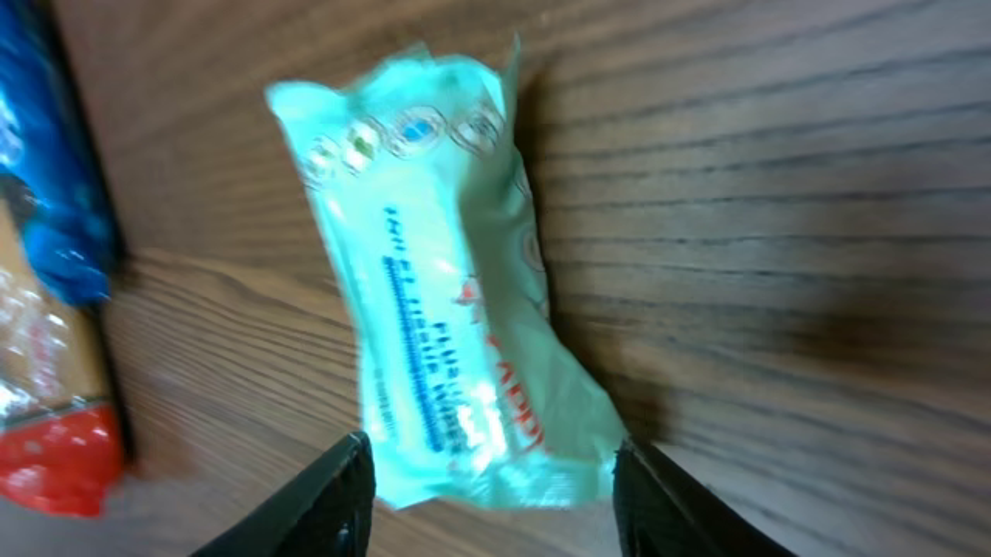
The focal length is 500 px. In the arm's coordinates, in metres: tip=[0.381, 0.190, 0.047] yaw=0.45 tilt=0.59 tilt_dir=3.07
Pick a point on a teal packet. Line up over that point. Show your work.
Teal packet: pixel (493, 426)
Spot straight below the gripper: (553, 406)
Error right in the image ≈ -0.012 m
Error up in the image ≈ -0.003 m
Image right, in the arm's axes = (cos(yaw), sin(yaw)) = (cos(0.45), sin(0.45)) = (0.900, 0.435)
Image up, in the arm's axes = (-sin(yaw), cos(yaw)) = (-0.435, 0.900)
Move = error right × image right + error up × image up = -0.012 × (0.900, 0.435) + (-0.003) × (-0.435, 0.900) = (-0.009, -0.008) m
Target = tip + move = (0.381, 0.190) + (-0.009, -0.008) = (0.372, 0.182) m
Distance to move = √((-0.009)² + (-0.008)²) = 0.012 m
Lined up before the move (within 0.02 m)? 0.012 < 0.02, so yes
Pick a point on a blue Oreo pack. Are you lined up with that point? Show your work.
Blue Oreo pack: pixel (50, 177)
Spot straight below the gripper: (553, 406)
Error right in the image ≈ -0.291 m
Error up in the image ≈ 0.060 m
Image right, in the arm's axes = (cos(yaw), sin(yaw)) = (cos(0.45), sin(0.45)) = (0.900, 0.435)
Image up, in the arm's axes = (-sin(yaw), cos(yaw)) = (-0.435, 0.900)
Move = error right × image right + error up × image up = -0.291 × (0.900, 0.435) + 0.060 × (-0.435, 0.900) = (-0.288, -0.073) m
Target = tip + move = (0.381, 0.190) + (-0.288, -0.073) = (0.093, 0.117) m
Distance to move = √((-0.288)² + (-0.073)²) = 0.297 m
Lined up (within 0.02 m)? 0.297 ≥ 0.02, so no
